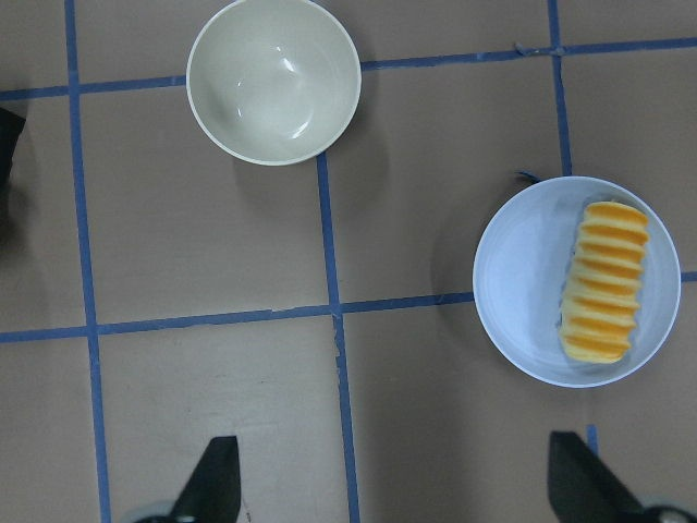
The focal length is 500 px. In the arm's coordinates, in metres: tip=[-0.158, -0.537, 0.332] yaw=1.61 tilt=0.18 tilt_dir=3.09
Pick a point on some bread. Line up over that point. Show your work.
Bread: at (603, 282)
Going straight down, the gripper lands at: (362, 346)
Offset right in the picture ≈ 0.221 m
Offset up in the picture ≈ 0.056 m
Picture right, in the arm's axes = (cos(yaw), sin(yaw)) = (cos(1.61), sin(1.61)) = (-0.039, 0.999)
Picture up, in the arm's axes = (-sin(yaw), cos(yaw)) = (-0.999, -0.039)
Move = offset right * picture right + offset up * picture up = 0.221 * (-0.039, 0.999) + 0.056 * (-0.999, -0.039) = (-0.065, 0.219) m
Goal = tip + move = (-0.158, -0.537) + (-0.065, 0.219) = (-0.223, -0.318) m
Length of the move = sqrt((-0.065)^2 + 0.219^2) = 0.228 m
Lined up to begin with (within 0.02 m)? 0.228 >= 0.02, so no
